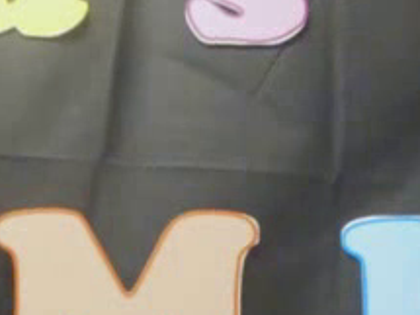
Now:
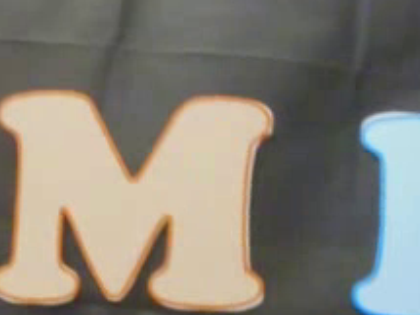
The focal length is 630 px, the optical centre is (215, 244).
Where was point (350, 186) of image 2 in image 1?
[334, 289]
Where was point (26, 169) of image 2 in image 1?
[22, 286]
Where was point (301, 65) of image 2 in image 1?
[282, 174]
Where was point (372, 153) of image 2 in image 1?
[352, 256]
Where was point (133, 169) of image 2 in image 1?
[128, 284]
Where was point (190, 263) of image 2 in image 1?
out of view
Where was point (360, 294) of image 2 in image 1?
out of view
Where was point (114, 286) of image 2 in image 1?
out of view
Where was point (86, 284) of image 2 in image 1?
out of view
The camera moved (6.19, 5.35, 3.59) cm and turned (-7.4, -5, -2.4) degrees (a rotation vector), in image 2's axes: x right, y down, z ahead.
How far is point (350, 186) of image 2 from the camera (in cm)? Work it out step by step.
Same point in image 1: (334, 289)
Lens distortion: too large to triangulate
Estimated depth ~ 82.0 cm
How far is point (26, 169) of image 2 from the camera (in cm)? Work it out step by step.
Same point in image 1: (22, 286)
Lens distortion: too large to triangulate
Estimated depth ~ 81.4 cm
